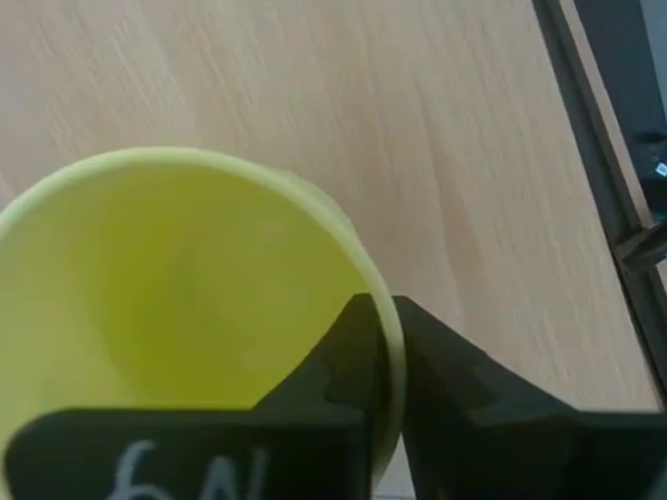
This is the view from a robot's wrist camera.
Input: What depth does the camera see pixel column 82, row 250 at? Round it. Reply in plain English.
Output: I'd estimate 11 cm.
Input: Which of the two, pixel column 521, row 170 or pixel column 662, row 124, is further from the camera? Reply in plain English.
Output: Pixel column 662, row 124 sits farther back.
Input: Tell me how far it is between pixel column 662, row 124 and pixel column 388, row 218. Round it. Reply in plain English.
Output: I'd say 65 cm.
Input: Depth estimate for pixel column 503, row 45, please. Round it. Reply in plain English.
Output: The camera is 16 cm from pixel column 503, row 45.
